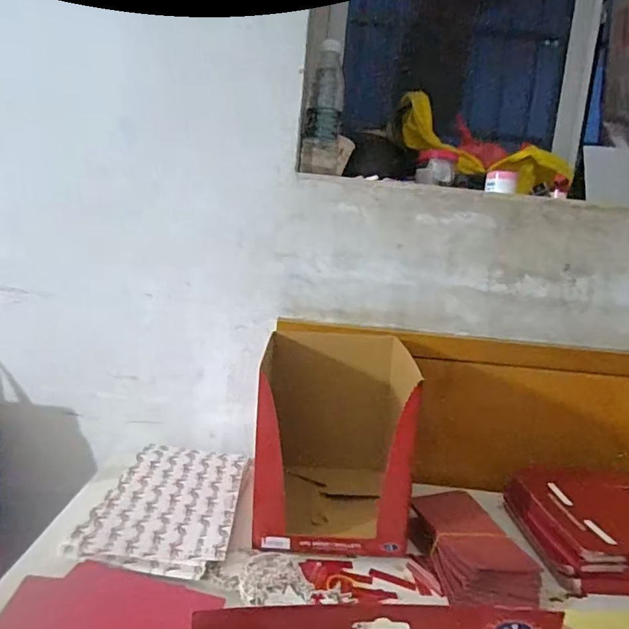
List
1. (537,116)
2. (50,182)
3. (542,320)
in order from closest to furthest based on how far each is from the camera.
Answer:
(50,182)
(542,320)
(537,116)

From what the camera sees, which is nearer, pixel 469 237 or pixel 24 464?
pixel 469 237

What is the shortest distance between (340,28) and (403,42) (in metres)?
0.196

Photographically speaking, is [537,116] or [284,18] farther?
[537,116]

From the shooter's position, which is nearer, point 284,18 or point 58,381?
point 284,18

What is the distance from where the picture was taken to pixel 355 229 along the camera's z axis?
0.832 meters

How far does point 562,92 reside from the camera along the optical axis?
1.413 meters

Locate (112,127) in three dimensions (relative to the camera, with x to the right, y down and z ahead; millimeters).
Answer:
(-314, -291, 774)

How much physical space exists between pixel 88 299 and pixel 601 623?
0.916m

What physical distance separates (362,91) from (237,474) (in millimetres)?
1173

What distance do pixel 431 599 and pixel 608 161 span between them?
2.723 feet

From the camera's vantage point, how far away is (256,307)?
0.848 meters

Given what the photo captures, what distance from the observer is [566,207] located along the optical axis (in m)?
0.818

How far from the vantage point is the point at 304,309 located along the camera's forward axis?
837 mm

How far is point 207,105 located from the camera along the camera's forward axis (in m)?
0.785

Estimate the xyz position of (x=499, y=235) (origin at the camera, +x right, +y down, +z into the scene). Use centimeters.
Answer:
(30.9, -13.2, 83.2)

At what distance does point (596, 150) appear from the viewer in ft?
3.138

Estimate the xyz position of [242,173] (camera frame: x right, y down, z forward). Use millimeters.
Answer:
(-115, -225, 796)

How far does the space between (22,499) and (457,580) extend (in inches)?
30.98

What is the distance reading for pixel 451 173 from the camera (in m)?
1.063

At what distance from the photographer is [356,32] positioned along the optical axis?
1.407 m

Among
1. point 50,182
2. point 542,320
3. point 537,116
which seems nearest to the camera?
point 50,182

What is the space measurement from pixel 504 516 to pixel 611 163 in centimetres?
67.4
